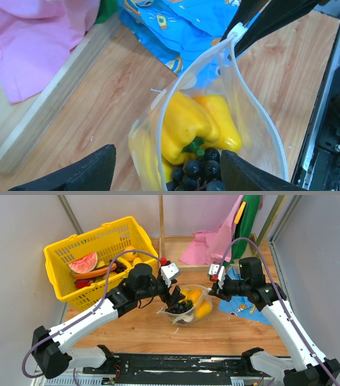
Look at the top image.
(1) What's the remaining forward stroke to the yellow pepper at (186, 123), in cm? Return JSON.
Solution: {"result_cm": 6.2}
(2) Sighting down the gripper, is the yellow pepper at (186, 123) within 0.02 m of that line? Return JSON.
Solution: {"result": false}
